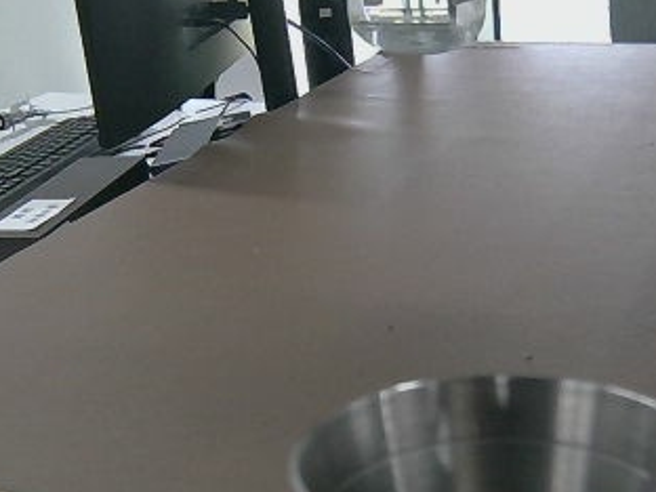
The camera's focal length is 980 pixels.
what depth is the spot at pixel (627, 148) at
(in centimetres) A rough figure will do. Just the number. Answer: 88
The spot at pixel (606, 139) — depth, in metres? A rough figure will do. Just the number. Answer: 0.91
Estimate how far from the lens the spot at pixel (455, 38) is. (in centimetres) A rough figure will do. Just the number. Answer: 29
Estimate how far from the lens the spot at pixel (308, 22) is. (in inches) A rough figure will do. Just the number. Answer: 53
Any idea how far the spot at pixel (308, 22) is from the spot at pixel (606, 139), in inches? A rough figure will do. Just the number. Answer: 22
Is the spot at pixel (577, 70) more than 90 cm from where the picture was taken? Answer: yes
